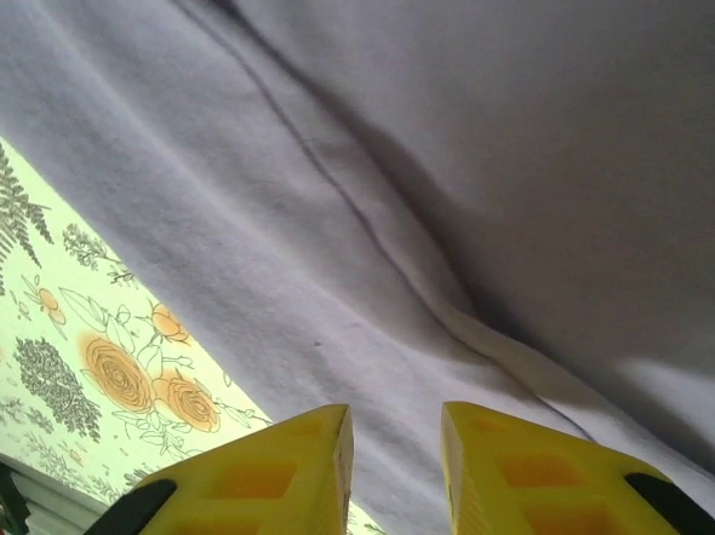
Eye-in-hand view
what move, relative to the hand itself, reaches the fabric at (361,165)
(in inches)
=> left by 0.3 inches; up by 1.7 inches; forward by 1.4 inches
